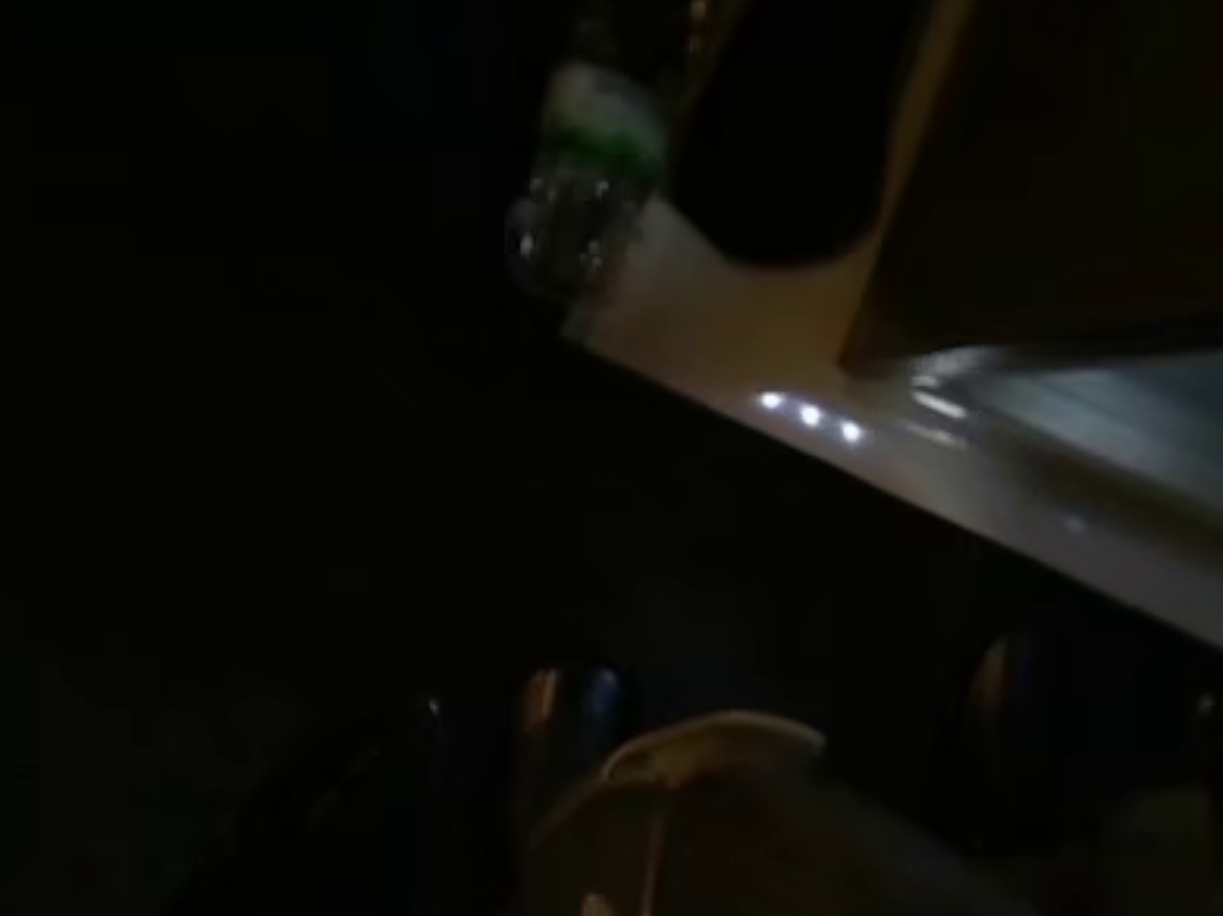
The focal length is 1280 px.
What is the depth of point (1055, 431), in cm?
55.6
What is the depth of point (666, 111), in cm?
51.0
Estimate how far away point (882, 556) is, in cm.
62.3
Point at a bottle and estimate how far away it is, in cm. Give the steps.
Position in the image: (616, 95)
Endpoints: (572, 57), (680, 91)
Size in the image = √((680 − 572)² + (91 − 57)²) = 113 px
Actual size ≈ 4.5 cm
Depth = focal length × actual size ÷ size in the image = 1280 × 4.5 ÷ 113 = 51.0 cm
